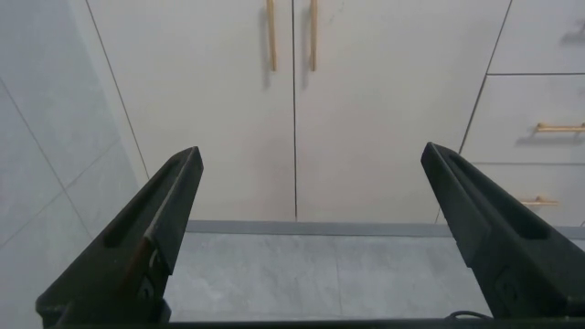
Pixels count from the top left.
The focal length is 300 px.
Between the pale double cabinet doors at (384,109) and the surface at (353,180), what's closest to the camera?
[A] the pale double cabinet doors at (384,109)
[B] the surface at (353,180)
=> [A]
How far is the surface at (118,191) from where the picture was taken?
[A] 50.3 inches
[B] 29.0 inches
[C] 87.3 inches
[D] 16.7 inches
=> [B]
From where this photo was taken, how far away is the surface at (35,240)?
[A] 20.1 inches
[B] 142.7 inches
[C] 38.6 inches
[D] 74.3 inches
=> [A]
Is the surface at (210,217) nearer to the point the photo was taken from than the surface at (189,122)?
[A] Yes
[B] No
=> [B]
